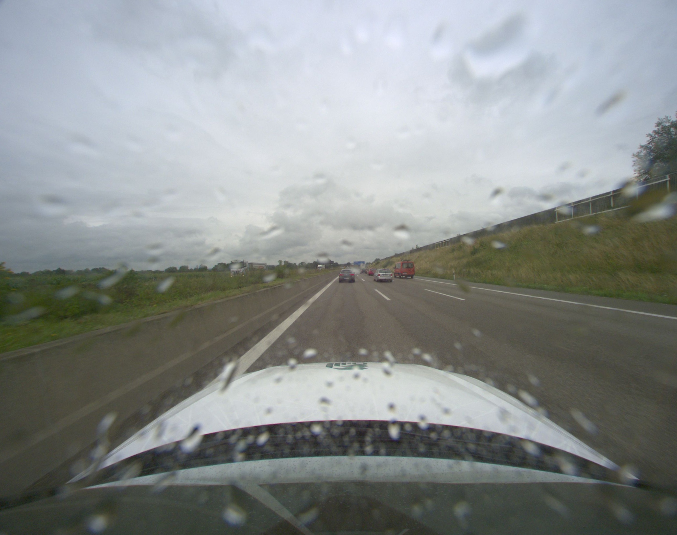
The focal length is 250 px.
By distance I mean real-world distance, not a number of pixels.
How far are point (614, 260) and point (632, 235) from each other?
2733mm

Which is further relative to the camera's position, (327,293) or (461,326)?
(327,293)

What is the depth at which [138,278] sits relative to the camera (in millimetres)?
5469

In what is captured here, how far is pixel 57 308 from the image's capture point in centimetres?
395

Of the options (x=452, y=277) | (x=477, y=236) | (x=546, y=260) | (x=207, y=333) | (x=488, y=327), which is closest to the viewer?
(x=207, y=333)

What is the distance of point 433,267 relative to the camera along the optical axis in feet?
168

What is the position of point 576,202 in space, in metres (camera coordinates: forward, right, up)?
(27.82, 25.59, 6.85)

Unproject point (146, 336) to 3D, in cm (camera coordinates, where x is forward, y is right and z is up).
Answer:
(305, -237, -84)

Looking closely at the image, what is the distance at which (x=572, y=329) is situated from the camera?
19.8 ft

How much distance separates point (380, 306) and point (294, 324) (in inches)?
167

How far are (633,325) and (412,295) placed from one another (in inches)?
334

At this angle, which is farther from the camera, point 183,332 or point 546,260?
point 546,260

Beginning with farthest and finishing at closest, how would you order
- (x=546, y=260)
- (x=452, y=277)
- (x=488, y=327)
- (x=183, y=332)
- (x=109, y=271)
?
(x=452, y=277) > (x=546, y=260) > (x=488, y=327) > (x=109, y=271) > (x=183, y=332)

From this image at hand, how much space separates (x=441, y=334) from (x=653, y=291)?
1558cm

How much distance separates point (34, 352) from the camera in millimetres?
1977

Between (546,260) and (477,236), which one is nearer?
(546,260)

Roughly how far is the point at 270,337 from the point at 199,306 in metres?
1.85

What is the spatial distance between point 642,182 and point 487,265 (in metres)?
14.7

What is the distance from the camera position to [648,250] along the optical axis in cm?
1544

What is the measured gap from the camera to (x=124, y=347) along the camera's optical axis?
2745 mm

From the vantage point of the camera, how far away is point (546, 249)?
82.9ft

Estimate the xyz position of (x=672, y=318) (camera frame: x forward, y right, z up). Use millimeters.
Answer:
(7192, 9348, -1458)

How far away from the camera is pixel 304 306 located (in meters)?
10.4
